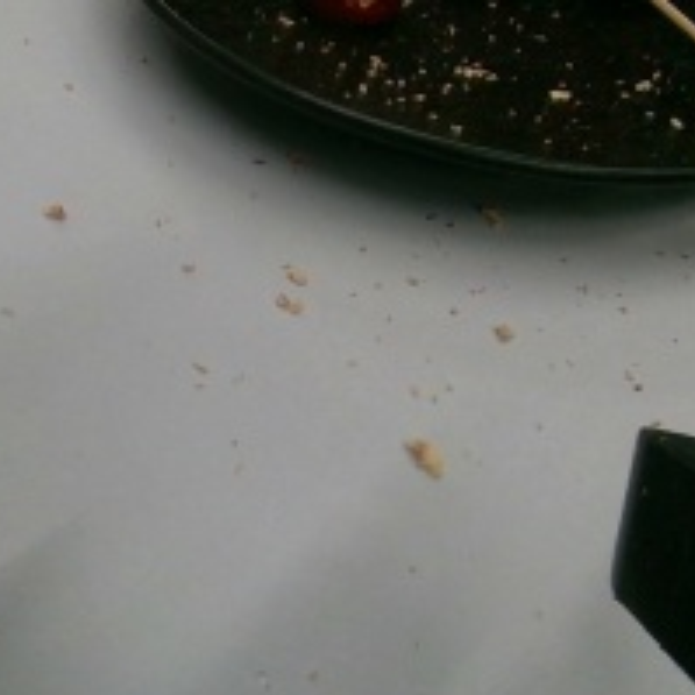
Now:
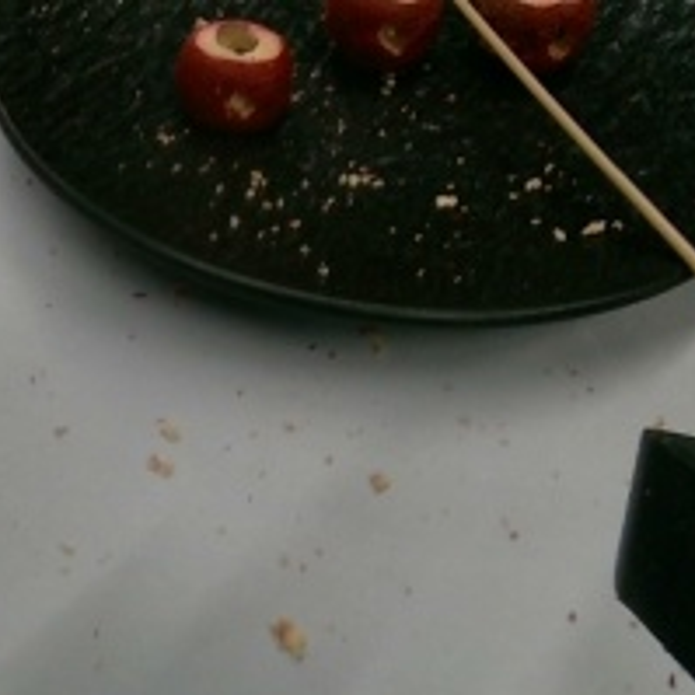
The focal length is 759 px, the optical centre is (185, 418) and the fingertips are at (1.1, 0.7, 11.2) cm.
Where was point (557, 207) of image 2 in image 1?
[668, 106]
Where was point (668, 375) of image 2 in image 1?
out of view
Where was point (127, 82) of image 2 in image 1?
out of view
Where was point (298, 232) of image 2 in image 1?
[423, 104]
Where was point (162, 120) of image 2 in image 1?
[282, 7]
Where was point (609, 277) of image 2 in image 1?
out of view
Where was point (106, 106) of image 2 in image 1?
out of view
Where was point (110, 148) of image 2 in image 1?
[236, 21]
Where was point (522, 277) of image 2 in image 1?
[647, 150]
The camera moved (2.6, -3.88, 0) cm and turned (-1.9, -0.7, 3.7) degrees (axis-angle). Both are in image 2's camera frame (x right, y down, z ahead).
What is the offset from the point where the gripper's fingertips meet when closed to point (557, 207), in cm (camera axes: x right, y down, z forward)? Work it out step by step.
Same point in image 1: (668, 106)
Lens distortion: small
With the camera's turn undone = (668, 106) rotated by (1.9, 0.7, -3.7) degrees = (666, 42)
Disparity in y = 42 − 207 = -165 px
Pixels from centre = 42 − 418 = -376 px
Depth = (focal length × move down − pixels from centre × move ahead) ÷ disparity = (759 × (-3.88) − (-376) × 0) ÷ (-165) = (-2944.92 − 0) ÷ (-165) = -2944.92 ÷ (-165) = 17.8 cm
Right of the camera = (x − centre x) × depth ÷ focal length = (557 − 185) × 17.8 ÷ 759 = 8.7 cm
Down from the camera = (y − centre y) × depth ÷ focal length = (207 − 418) × 17.8 ÷ 759 = -4.9 cm
Offset = (right, down, depth) − fingertips = (8.7, -4.9, 17.8) − (1.1, 0.7, 11.2) = (7.6, -5.6, 6.6) cm
Would closing now pinch that exact spot? no
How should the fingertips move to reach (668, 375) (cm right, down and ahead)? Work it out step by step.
Same point in image 1: out of view, so can't triangulate
Depth by eye ≈ 16.6 cm
Right of the camera = (x − centre x) × depth ÷ focal length = (668 − 185) × 16.6 ÷ 759 = 10.6 cm
Down from the camera = (y − centre y) × depth ÷ focal length = (375 − 418) × 16.6 ÷ 759 = -0.9 cm
Offset = (right, down, depth) − fingertips = (10.6, -0.9, 16.6) − (1.1, 0.7, 11.2) = (9.5, -1.6, 5.4) cm
Would closing now pinch that exact spot? no
